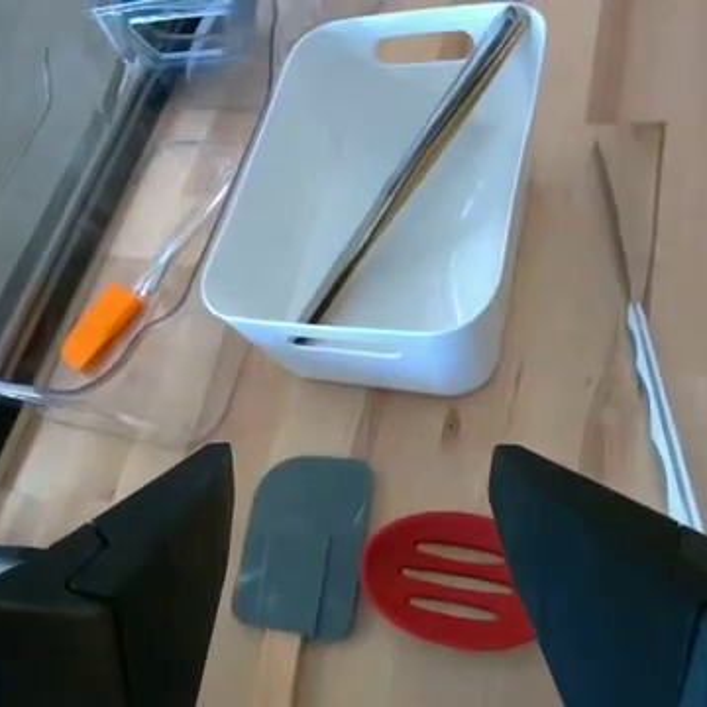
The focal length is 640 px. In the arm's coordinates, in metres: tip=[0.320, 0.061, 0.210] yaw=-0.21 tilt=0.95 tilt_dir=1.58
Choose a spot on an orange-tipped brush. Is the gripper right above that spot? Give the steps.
Orange-tipped brush: pixel (105, 326)
Going straight down, the gripper lands at: (466, 643)
Error right in the picture: about -0.204 m
Error up in the picture: about 0.197 m
Picture right, in the arm's axes = (cos(yaw), sin(yaw)) = (cos(-0.21), sin(-0.21)) = (0.978, -0.208)
Picture up, in the arm's axes = (-sin(yaw), cos(yaw)) = (0.208, 0.978)
Move = error right * picture right + error up * picture up = -0.204 * (0.978, -0.208) + 0.197 * (0.208, 0.978) = (-0.159, 0.235) m
Goal = tip + move = (0.320, 0.061) + (-0.159, 0.235) = (0.161, 0.296) m
Distance to move = sqrt((-0.159)^2 + 0.235^2) = 0.284 m
Lined up (within 0.02 m)? 0.284 >= 0.02, so no
